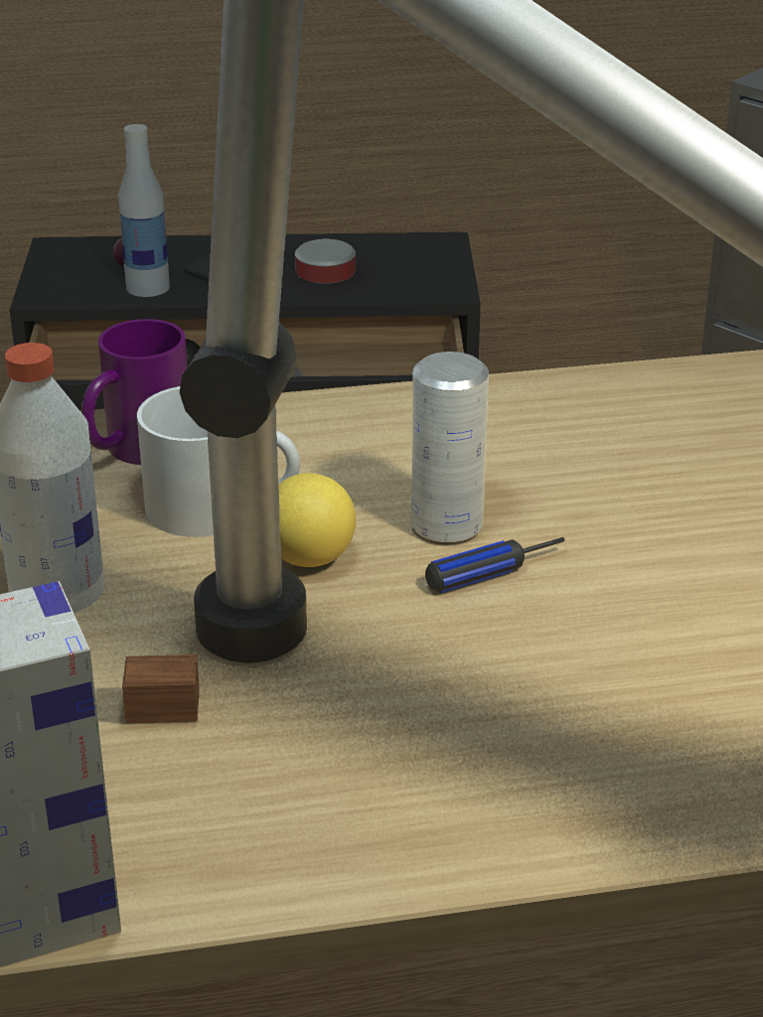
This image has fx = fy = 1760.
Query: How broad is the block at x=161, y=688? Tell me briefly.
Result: Around 47 mm, I'd say.
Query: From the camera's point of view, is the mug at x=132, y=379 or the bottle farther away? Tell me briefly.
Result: The mug sits farther back.
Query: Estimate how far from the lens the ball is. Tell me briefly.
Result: About 1215 mm from the camera.
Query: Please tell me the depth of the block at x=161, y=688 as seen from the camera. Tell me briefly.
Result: Maybe 1097 mm.
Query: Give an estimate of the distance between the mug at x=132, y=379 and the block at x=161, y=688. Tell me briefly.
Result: The distance is about 321 mm.
